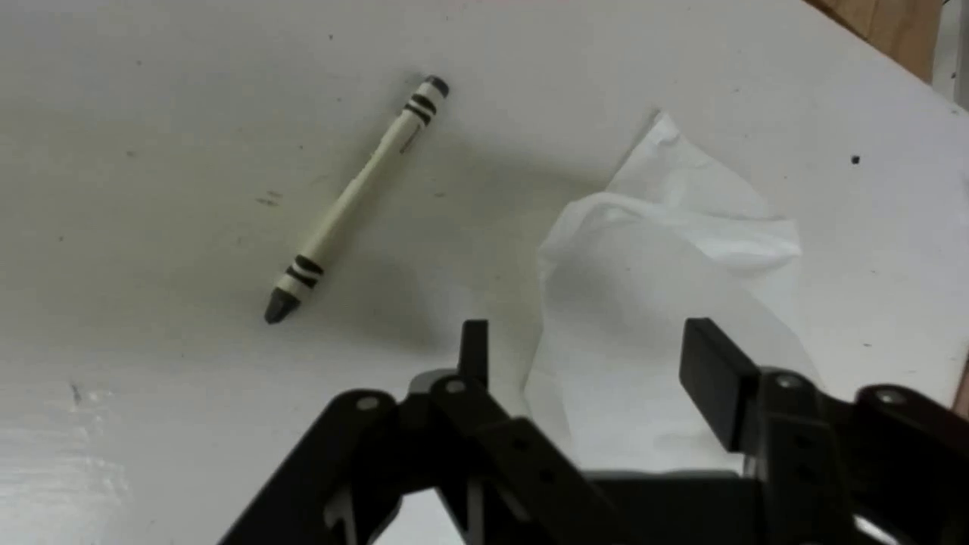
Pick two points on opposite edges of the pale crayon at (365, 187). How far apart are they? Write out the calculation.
Real size ≈ 9.0 cm
Edges: (268, 323), (443, 80)
Size in pixels = √((443 - 268)² + (323 - 80)²) = 299 px
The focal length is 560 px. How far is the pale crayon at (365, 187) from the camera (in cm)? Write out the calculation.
Depth = focal length × real size / size in pixels = 560 × 9.0 / 299 = 16.9 cm
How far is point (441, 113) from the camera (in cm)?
17.9
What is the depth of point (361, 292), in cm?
16.8
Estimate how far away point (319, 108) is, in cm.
16.2
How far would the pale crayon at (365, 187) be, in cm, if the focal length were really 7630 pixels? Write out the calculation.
Depth = focal length × real size / size in pixels = 7630 × 9.0 / 299 = 229.7 cm
